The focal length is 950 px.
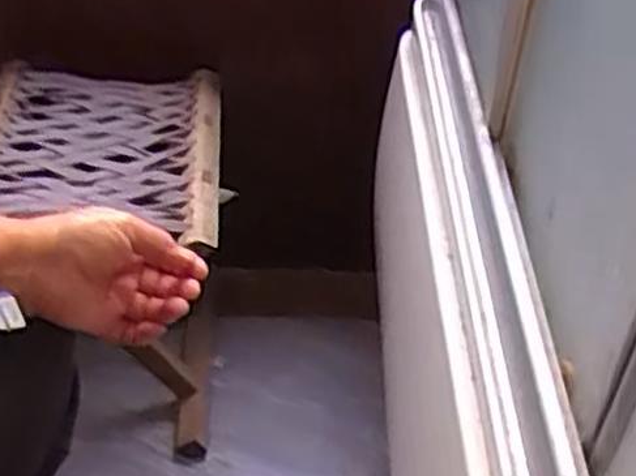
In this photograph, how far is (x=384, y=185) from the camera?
100.0 centimetres

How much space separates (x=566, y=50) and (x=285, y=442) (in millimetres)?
545

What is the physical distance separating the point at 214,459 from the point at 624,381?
68.3cm

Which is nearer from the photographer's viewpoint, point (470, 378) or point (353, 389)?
point (470, 378)

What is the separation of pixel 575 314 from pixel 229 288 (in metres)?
0.793

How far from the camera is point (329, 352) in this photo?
119.7cm

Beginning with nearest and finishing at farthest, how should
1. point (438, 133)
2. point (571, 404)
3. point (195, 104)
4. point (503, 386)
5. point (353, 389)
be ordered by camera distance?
point (571, 404)
point (503, 386)
point (438, 133)
point (195, 104)
point (353, 389)

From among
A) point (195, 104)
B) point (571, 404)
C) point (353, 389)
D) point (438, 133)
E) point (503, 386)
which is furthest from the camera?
point (353, 389)

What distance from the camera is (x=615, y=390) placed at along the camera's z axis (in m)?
0.491

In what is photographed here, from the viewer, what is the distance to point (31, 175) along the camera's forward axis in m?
0.940

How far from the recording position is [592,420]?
520 mm

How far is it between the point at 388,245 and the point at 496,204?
31.7 cm

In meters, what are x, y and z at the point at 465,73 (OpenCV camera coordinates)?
(0.121, -0.135, 0.770)

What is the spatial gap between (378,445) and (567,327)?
567 millimetres

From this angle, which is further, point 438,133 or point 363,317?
point 363,317

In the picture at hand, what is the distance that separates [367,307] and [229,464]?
28.8 centimetres

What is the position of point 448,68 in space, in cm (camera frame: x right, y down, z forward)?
(11.2, -14.6, 80.8)

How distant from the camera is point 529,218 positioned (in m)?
0.638

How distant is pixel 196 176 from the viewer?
37.37 inches

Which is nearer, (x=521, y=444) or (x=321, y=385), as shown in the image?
(x=521, y=444)

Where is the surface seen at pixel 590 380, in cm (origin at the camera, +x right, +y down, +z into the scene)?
(15.5, 8.1, 53.0)

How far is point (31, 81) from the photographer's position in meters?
1.051

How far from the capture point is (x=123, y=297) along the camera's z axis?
65.6 cm
